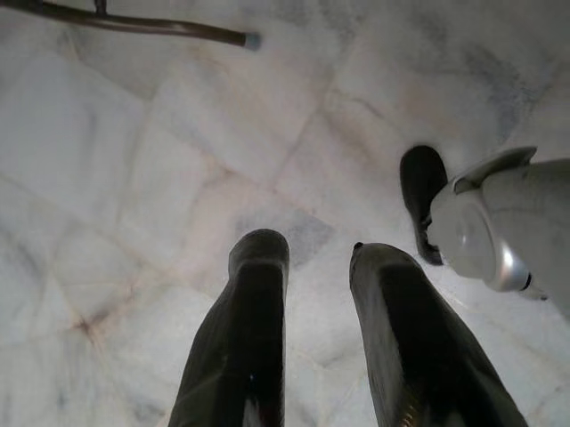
The photo places the surface at x=507, y=250 at a depth of 232 mm.
In this image, the depth of the surface at x=168, y=372 is roughly 755 mm.
Measured from the camera, the surface at x=346, y=56 is 591 mm away.
From where the picture was taken, the surface at x=326, y=298 is about 662 mm away.
The nearer to the camera, of the surface at x=197, y=92 and the surface at x=471, y=178, is the surface at x=471, y=178.
The camera sees the surface at x=177, y=54 at a depth of 639 mm.
